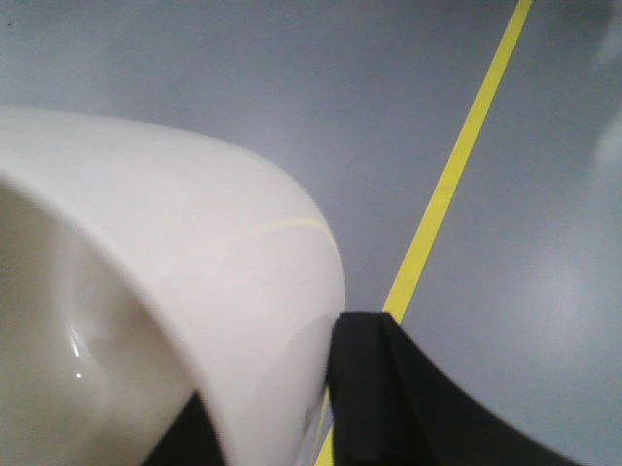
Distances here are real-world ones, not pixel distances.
<question>Between the point at (477, 361) and the point at (108, 48), how far is it? Don't use digits.</question>
<answer>Six feet</answer>
<question>Please report the distance between the lens and the point at (325, 106). Don't use digits.</question>
<answer>Six feet</answer>
<question>The point at (477, 361) vs the point at (108, 48), which is nearer the lens?</question>
<answer>The point at (477, 361)</answer>
<question>I want to know how far the point at (542, 25) is from the camera. Don't use digits.</question>
<answer>Six feet</answer>
<question>How far from the point at (542, 25) is the point at (111, 416)? Don't use digits.</question>
<answer>Seven feet</answer>
<question>For this image, determine the depth of the point at (344, 200). Don't use digits.</question>
<answer>Five feet</answer>
<question>Please give distance of the point at (344, 200) from the point at (90, 232). Don't use digits.</question>
<answer>Five feet</answer>
<question>Which is the closer of the two, the point at (111, 416) or the point at (90, 232)?</question>
<answer>The point at (90, 232)</answer>
